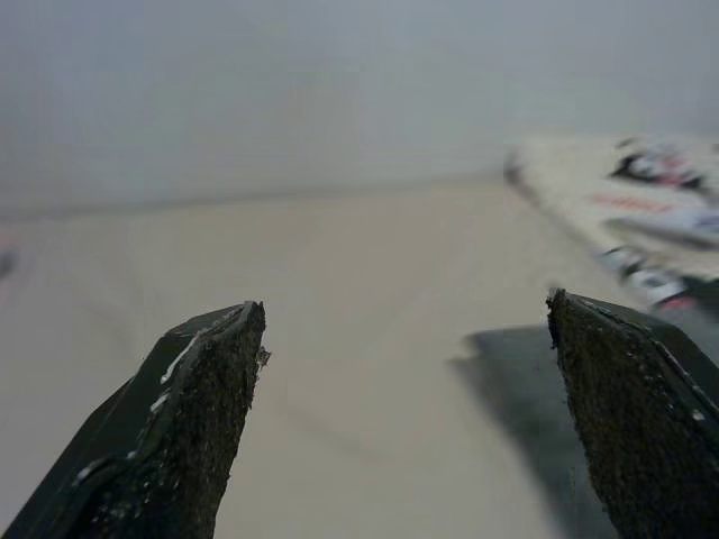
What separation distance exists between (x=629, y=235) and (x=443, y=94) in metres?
0.43

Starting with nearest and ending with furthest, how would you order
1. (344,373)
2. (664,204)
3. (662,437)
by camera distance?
1. (662,437)
2. (344,373)
3. (664,204)

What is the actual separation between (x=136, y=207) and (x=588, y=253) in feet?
2.71

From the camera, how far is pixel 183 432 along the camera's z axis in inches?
2.57

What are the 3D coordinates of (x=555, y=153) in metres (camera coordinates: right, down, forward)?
(0.408, -0.246, 0.969)

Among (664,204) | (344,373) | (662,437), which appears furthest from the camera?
(664,204)

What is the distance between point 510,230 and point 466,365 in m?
0.36

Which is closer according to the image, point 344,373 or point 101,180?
point 344,373

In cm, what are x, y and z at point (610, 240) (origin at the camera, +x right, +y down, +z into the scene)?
(40.6, -4.7, 75.1)

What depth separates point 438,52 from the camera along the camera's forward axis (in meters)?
0.86

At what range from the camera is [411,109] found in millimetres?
904

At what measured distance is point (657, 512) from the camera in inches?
2.65

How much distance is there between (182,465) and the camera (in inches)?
2.57

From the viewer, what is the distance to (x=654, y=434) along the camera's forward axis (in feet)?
0.22

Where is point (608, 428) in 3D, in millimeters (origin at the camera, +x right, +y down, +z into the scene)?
(43, 28, 81)

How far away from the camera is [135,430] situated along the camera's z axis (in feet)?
0.20

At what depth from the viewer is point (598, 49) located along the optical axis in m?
0.92

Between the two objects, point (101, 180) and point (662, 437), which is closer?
point (662, 437)

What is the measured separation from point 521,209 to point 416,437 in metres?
0.56

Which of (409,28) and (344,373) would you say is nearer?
(344,373)

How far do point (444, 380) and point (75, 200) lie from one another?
778 mm

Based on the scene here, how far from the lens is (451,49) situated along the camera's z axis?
2.830 ft
